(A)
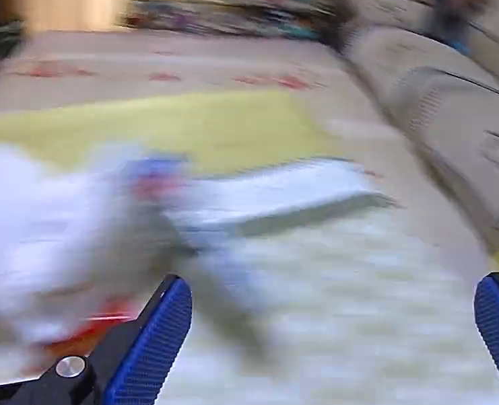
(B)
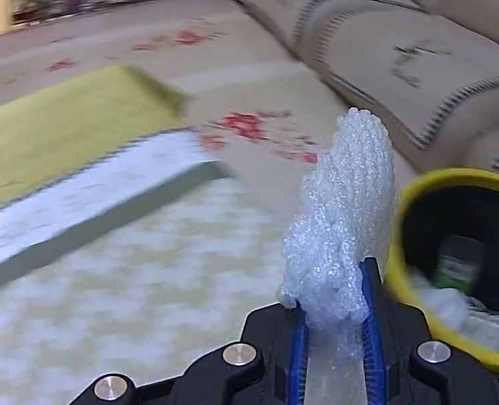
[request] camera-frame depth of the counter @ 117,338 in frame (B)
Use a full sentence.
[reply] As far as I can tell, the counter @ 117,338 in frame (B) is 9.0 inches from the camera.
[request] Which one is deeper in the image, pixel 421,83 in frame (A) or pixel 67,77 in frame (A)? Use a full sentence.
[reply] Depth comparison of pixel 67,77 in frame (A) and pixel 421,83 in frame (A): the farther is pixel 67,77 in frame (A).
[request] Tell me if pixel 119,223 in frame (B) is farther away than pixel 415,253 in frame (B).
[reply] no
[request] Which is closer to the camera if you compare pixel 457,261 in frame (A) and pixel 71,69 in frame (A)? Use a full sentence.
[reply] Of pixel 457,261 in frame (A) and pixel 71,69 in frame (A), nearest the camera position is pixel 457,261 in frame (A).
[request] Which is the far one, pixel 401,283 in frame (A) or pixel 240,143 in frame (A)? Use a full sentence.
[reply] Of pixel 401,283 in frame (A) and pixel 240,143 in frame (A), the camera is farther from pixel 240,143 in frame (A).
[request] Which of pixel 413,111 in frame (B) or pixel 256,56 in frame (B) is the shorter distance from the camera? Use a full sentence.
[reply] Between pixel 256,56 in frame (B) and pixel 413,111 in frame (B), the nearer to the camera turns out to be pixel 413,111 in frame (B).
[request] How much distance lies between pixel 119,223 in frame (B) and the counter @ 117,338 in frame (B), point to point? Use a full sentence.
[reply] In the real scene, pixel 119,223 in frame (B) and the counter @ 117,338 in frame (B) are separated by 3.5 inches, point to point.
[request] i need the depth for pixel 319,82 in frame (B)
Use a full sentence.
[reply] Pixel 319,82 in frame (B) has a depth from the camera of 58.0 inches.
